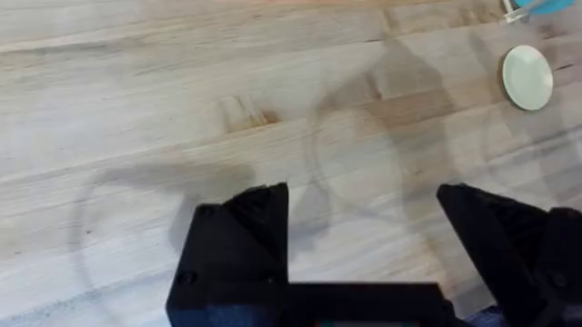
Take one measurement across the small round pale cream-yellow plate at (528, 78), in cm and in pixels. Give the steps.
Actual size ~ 11.4 cm
Edge pixels: (527, 45), (527, 109)
Size in pixels = 109 - 45 = 64 px
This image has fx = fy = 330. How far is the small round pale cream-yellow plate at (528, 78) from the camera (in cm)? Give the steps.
Depth = focal length * actual size / size in pixels = 330 * 11.4 / 64 = 58.8 cm
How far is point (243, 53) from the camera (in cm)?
43.7
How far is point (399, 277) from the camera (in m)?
0.482
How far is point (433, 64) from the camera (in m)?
0.528
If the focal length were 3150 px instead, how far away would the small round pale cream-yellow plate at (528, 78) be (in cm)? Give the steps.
Depth = focal length * actual size / size in pixels = 3150 * 11.4 / 64 = 561.1 cm
